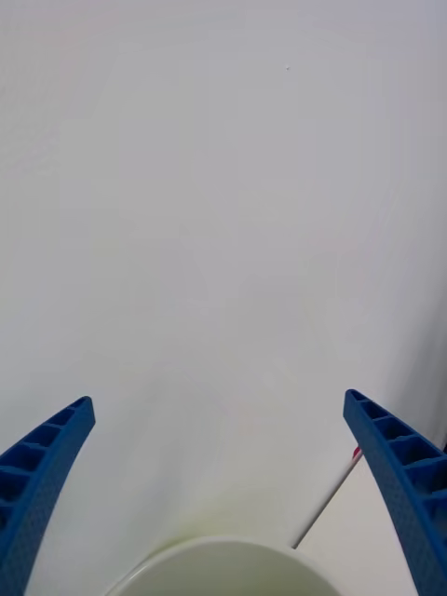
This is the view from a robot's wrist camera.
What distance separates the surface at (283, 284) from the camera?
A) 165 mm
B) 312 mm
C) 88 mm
B)
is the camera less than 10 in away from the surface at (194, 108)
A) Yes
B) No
A)
